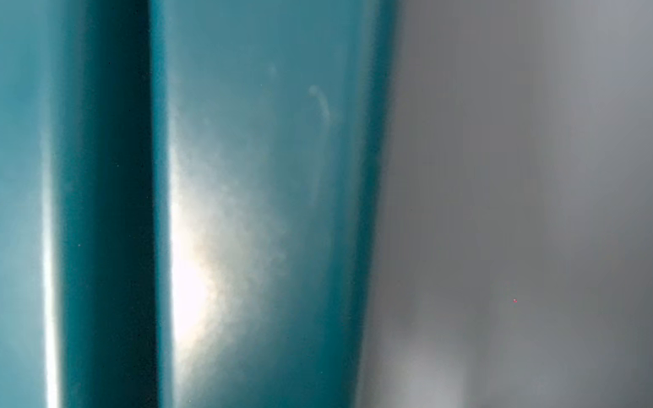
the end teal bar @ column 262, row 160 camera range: 6.6 cm.
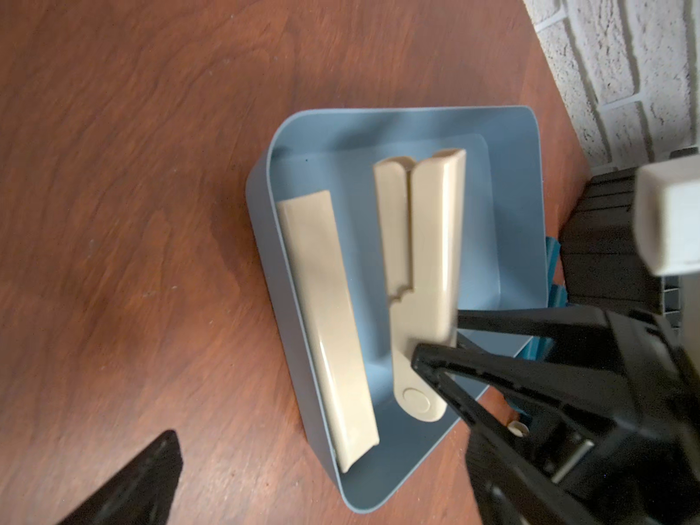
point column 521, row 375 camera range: 12.5 cm.
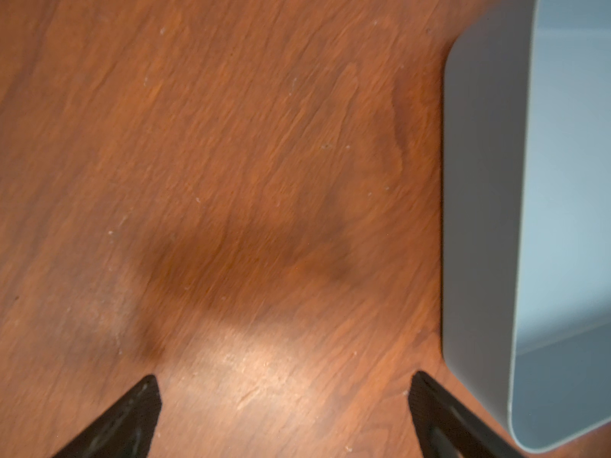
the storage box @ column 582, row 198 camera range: 16.3 cm.
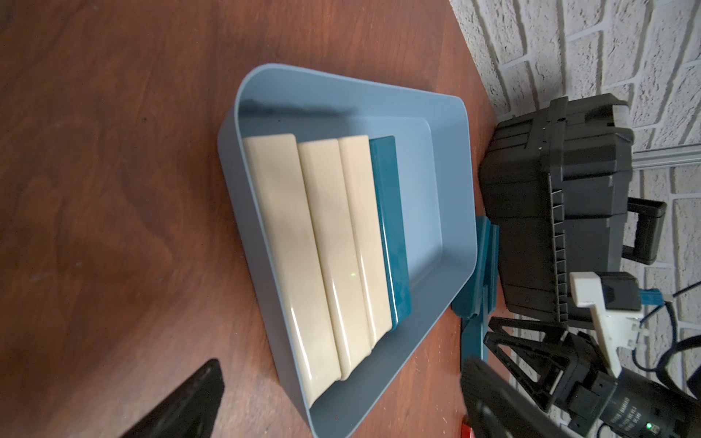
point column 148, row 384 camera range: 10.8 cm.
